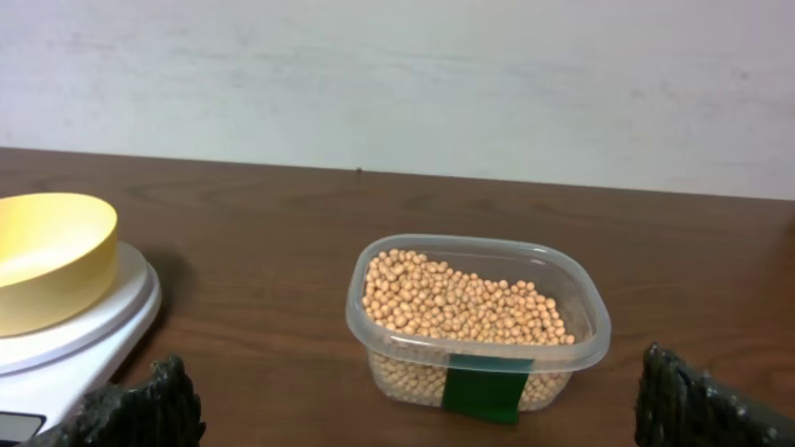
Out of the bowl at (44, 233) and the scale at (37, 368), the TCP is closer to the scale.
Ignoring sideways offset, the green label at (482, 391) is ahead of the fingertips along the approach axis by thirteen centimetres.
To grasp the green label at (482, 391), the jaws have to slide right.
